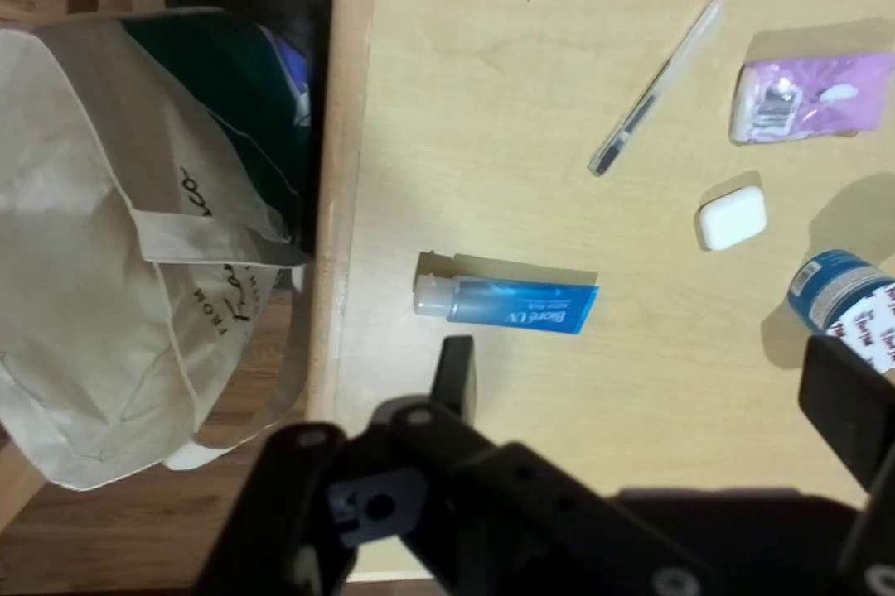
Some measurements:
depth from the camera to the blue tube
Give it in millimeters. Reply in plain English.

Judging by eye, the blue tube is 493 mm from the camera.

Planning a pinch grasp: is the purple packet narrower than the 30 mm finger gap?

No

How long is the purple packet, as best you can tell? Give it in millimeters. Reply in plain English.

At full length, the purple packet measures close to 111 mm.

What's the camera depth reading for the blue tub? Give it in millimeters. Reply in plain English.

Looking through the camera, the blue tub is about 500 mm away.

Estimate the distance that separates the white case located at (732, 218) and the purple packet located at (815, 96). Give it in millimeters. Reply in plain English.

The distance separating the white case and the purple packet is roughly 105 mm.

